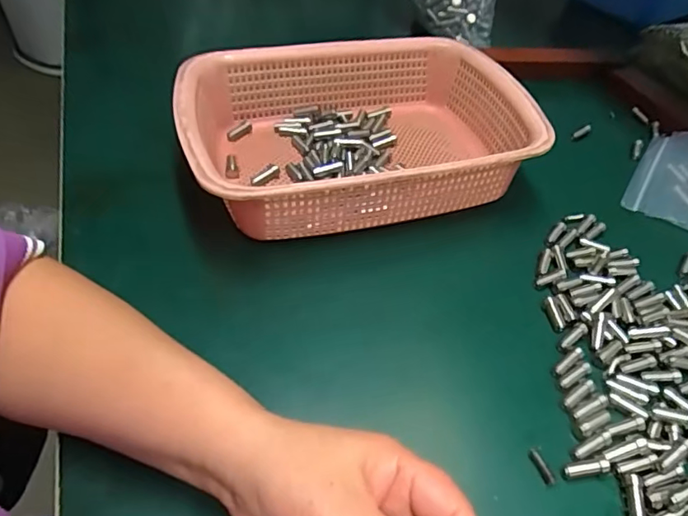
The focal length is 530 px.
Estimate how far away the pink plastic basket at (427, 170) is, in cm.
49.5
